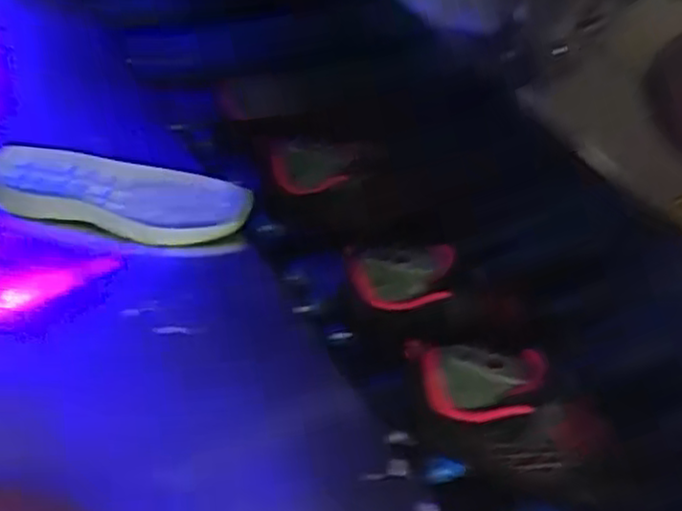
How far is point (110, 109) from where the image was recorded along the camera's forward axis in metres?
0.946

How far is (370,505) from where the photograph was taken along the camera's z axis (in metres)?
0.470

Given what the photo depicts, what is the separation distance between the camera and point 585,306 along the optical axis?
0.596m

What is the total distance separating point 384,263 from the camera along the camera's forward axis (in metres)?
0.556

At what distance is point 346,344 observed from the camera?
61.0 cm

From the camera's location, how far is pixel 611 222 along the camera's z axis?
0.591m

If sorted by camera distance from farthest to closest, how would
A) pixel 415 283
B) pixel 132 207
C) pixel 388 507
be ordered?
pixel 132 207 → pixel 415 283 → pixel 388 507

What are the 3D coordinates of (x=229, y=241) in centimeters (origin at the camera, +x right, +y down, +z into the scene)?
(-9.3, -1.2, 61.3)

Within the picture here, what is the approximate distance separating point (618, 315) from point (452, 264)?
15.5 cm

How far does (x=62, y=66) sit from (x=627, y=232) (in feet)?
2.324

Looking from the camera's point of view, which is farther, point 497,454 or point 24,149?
point 24,149

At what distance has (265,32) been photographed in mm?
1015

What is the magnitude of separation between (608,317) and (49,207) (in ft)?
1.533

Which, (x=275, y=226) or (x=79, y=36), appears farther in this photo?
(x=79, y=36)

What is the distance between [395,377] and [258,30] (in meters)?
0.613

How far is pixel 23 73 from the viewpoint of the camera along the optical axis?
941 millimetres

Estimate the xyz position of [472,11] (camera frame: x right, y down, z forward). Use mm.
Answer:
(156, -289, 858)

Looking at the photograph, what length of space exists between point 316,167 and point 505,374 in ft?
0.918

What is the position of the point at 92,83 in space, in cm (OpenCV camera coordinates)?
(-31.2, -21.6, 93.2)

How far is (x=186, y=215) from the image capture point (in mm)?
631

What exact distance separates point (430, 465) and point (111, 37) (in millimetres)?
655

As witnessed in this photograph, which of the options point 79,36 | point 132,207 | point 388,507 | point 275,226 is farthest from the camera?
point 79,36
